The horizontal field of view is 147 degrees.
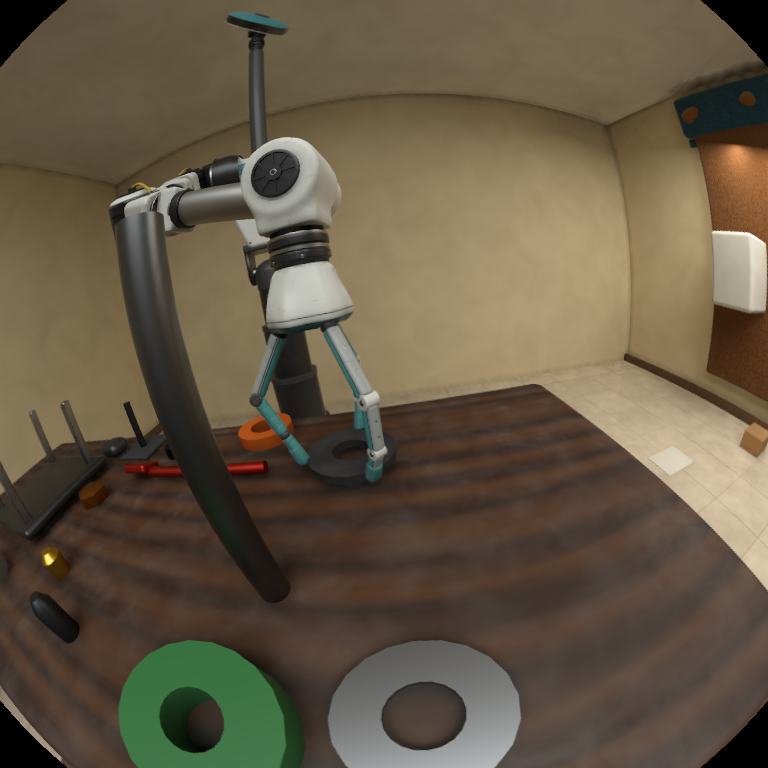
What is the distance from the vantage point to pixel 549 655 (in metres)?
0.104

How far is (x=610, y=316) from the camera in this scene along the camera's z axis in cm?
244.7

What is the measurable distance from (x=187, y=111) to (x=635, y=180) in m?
4.024

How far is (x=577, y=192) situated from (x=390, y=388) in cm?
263.3

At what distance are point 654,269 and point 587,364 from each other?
1262 mm

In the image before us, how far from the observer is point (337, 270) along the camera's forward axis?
7.327ft

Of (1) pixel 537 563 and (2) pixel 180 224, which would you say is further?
(2) pixel 180 224

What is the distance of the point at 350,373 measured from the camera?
24.6cm

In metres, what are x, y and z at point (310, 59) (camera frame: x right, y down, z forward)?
(-0.487, -2.149, 1.096)

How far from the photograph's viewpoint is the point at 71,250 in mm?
1329

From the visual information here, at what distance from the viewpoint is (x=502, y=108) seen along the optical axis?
173.4 cm

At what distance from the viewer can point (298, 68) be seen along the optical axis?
116.9 centimetres

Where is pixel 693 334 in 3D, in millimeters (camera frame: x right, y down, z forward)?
(2740, -438, 1611)

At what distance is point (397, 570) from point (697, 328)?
3107mm

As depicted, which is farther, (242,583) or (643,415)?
(643,415)

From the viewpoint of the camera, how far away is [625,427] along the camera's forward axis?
1538 millimetres

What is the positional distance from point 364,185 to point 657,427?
9.194 ft

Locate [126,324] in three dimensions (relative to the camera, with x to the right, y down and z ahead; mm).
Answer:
(-2535, -586, 2146)

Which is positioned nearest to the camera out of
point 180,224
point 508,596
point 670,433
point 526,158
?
point 508,596

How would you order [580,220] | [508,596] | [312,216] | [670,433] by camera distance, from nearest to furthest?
1. [508,596]
2. [312,216]
3. [670,433]
4. [580,220]

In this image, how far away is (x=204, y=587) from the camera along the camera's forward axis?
175mm

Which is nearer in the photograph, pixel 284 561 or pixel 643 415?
pixel 284 561

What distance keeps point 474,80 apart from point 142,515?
305.0cm
